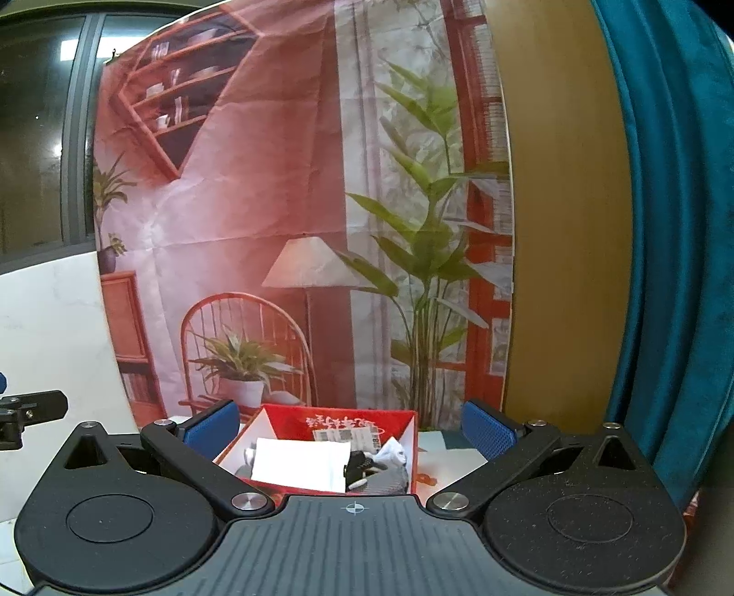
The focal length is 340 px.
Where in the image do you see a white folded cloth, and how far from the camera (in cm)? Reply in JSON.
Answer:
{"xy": [301, 463], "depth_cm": 51.4}

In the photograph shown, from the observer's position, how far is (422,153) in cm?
71.5

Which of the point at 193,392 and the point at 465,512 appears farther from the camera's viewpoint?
the point at 193,392

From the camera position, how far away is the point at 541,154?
62.9 centimetres

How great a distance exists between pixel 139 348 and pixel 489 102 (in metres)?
1.244

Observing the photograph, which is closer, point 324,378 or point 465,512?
point 465,512

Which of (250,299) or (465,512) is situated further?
(250,299)

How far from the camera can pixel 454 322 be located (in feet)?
2.664

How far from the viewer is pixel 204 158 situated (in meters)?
0.791

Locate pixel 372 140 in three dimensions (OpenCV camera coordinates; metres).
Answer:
(0.045, -0.417, 0.724)

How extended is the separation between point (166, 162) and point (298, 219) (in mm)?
457

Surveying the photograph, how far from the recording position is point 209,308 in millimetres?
904

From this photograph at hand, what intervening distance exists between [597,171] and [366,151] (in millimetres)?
534

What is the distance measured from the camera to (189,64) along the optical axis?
0.709 meters

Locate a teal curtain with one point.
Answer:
(665, 229)

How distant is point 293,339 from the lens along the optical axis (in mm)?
891

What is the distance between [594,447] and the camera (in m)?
0.067

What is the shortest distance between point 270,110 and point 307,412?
28.35 inches

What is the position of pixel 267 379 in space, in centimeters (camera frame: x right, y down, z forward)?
(-24.0, 16.6, 93.6)
